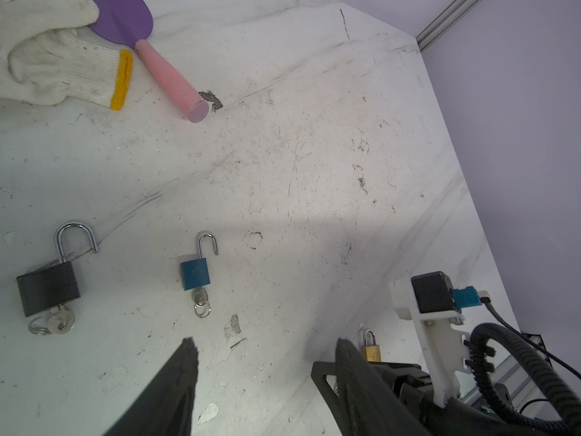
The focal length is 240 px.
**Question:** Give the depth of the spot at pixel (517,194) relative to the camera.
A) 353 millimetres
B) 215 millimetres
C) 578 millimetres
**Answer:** C

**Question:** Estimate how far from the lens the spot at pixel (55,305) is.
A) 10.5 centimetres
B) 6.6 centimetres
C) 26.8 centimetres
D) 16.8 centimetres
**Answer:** D

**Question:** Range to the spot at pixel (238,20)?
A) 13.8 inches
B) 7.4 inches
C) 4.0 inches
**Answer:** A

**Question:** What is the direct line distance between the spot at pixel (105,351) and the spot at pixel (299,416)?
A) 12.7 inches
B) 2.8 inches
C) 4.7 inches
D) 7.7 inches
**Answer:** D

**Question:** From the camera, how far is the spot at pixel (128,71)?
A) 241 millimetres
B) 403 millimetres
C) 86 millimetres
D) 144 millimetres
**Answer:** A

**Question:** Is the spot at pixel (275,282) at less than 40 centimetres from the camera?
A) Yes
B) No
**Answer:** A

